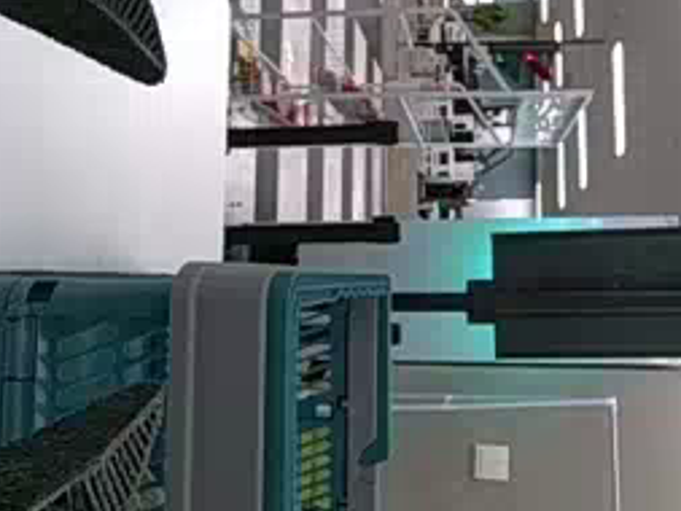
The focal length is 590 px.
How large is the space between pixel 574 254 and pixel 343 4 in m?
3.837

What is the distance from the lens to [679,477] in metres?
2.022

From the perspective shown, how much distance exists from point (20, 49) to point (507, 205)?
6766 millimetres

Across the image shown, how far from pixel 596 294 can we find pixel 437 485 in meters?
1.187

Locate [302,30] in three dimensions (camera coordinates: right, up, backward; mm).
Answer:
(-236, 1454, -3744)

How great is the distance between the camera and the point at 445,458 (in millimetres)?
2241

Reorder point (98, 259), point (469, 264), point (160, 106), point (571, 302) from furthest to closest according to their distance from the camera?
1. point (469, 264)
2. point (571, 302)
3. point (160, 106)
4. point (98, 259)

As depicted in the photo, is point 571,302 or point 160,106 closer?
point 160,106

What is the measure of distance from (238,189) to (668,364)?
6.730 feet

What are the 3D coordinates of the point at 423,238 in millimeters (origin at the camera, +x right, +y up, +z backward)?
(340, 72, -2329)

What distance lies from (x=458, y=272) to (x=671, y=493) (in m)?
1.109

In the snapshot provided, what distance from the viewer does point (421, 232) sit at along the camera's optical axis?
2.339 metres

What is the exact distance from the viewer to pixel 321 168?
434.1cm

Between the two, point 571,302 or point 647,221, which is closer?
point 571,302

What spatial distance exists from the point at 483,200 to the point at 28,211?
6801 millimetres

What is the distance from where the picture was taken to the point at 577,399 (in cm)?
195.3

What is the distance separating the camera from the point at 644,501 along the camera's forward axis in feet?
6.717

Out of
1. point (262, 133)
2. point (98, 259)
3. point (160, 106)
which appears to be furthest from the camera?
point (262, 133)

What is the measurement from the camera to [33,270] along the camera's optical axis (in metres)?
0.468

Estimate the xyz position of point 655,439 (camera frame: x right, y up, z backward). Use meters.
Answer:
(1.155, -0.678, -2.050)

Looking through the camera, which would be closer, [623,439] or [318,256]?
[623,439]

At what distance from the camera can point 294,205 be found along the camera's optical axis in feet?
12.254

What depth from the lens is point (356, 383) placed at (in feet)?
1.856
